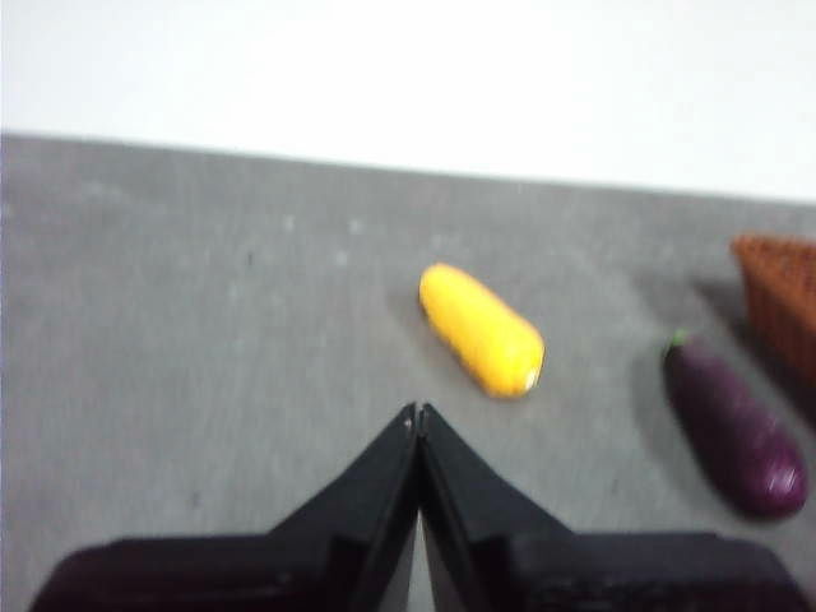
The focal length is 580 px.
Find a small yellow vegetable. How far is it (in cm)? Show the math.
Position in the image: (483, 329)
Endpoints: (454, 354), (505, 302)
Span in pixels = √((505 − 454)² + (354 − 302)²) = 73 px
True span ≈ 5.1 cm
Depth = focal length × true span / span in pixels = 580 × 5.1 / 73 = 40.5 cm
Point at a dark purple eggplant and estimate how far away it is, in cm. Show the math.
Position in the image: (736, 427)
Endpoints: (697, 461), (762, 402)
Span in pixels = √((762 − 697)² + (461 − 402)²) = 88 px
True span ≈ 5.1 cm
Depth = focal length × true span / span in pixels = 580 × 5.1 / 88 = 33.6 cm
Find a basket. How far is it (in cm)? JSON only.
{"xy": [780, 293], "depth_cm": 44.0}
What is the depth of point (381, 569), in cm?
8.5
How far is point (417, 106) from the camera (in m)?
0.711
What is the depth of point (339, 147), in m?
0.724
